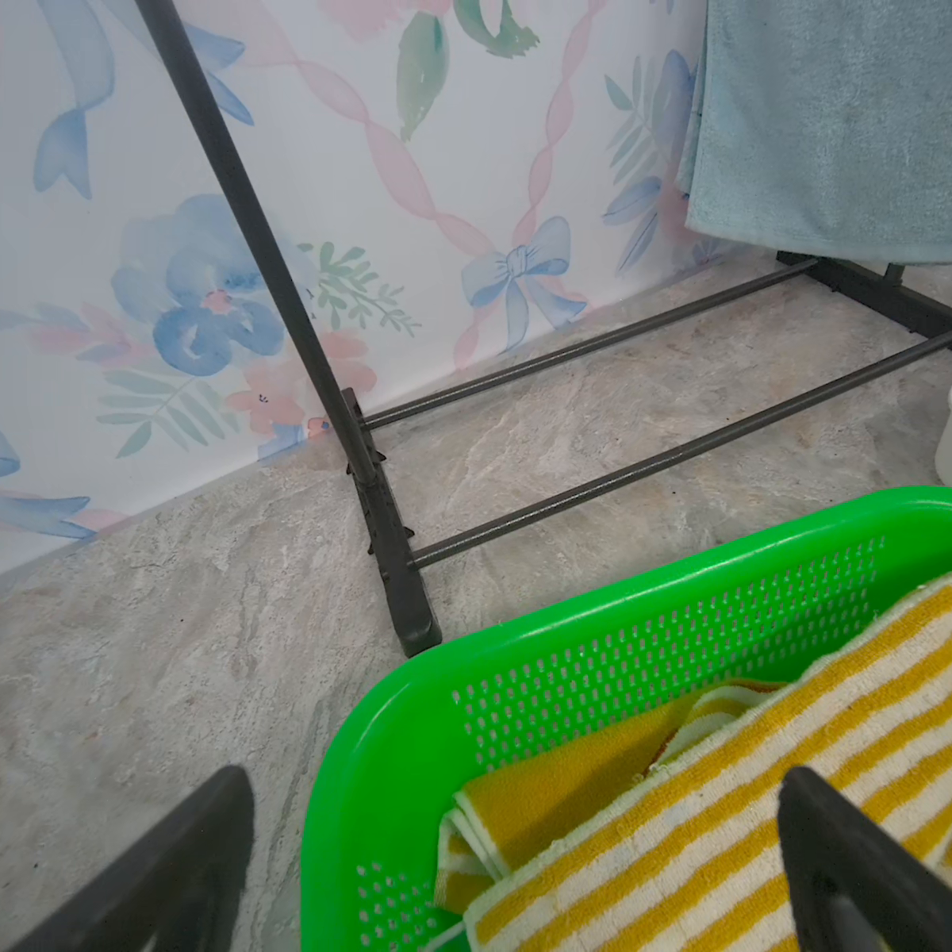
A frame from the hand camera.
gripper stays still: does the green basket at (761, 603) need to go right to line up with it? no
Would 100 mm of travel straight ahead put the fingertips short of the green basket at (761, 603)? yes
